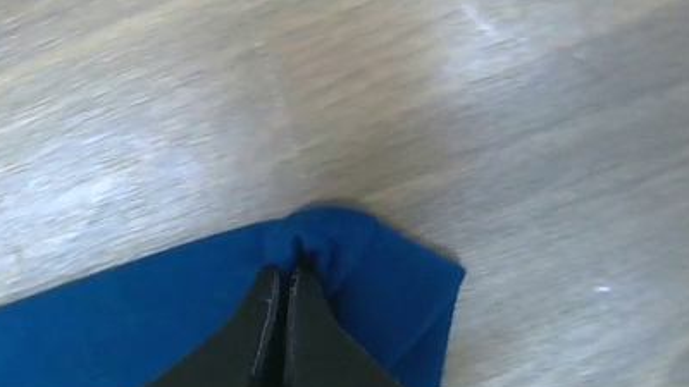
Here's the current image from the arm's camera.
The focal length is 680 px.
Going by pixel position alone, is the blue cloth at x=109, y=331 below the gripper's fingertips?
Yep
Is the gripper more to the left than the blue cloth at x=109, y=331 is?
Nope
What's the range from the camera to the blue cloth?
16.1 centimeters
